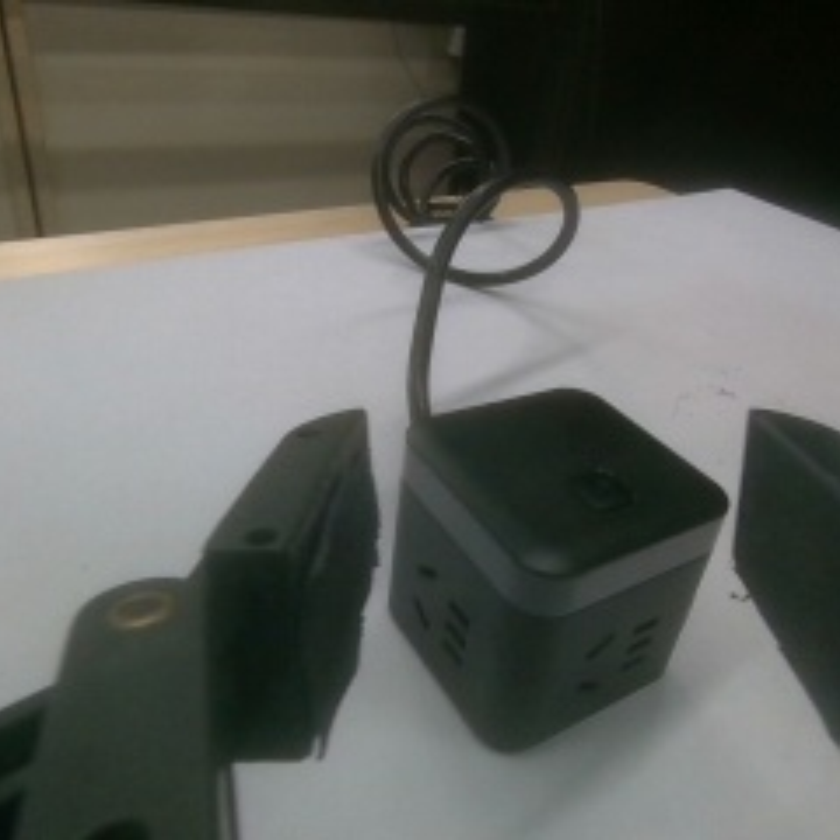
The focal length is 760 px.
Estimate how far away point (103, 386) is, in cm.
27.5
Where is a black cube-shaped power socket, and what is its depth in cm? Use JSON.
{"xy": [558, 526], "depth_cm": 15.4}
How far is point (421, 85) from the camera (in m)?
1.716
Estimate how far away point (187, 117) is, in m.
1.430
